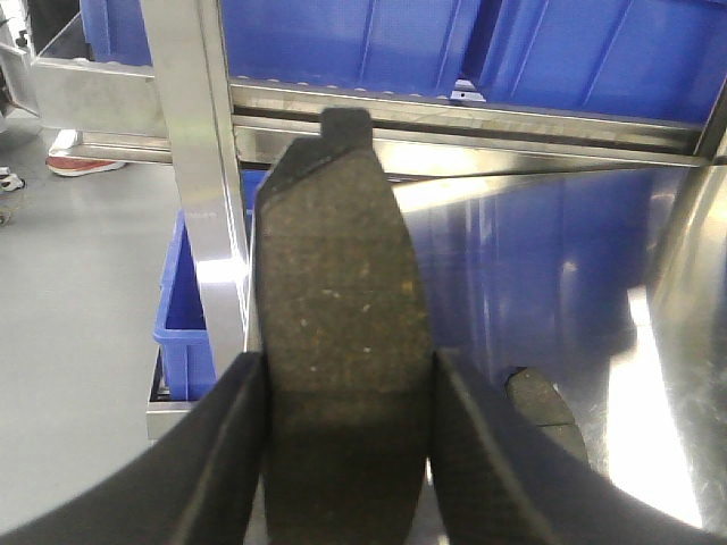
Q: Depth estimate for the spot at (298, 59), please. Tell me briefly.
A: Looks like 67.4 centimeters.
Q: For the spot at (18, 99) and the spot at (436, 130), which is farther from the camera? Answer in a sentence.
A: It would be the spot at (436, 130).
Q: Please compare the spot at (274, 86) and the spot at (90, 210) and say which is nearer to the camera. Answer in a sentence.
A: The spot at (274, 86) is closest.
Q: What distance separates the spot at (335, 270) from the camera? Answer in a sentence.
A: It's roughly 10.5 centimeters from the lens.
Q: Distance, the spot at (18, 99) to the spot at (436, 130)? Tell me briefly.
A: About 44.1 centimeters.
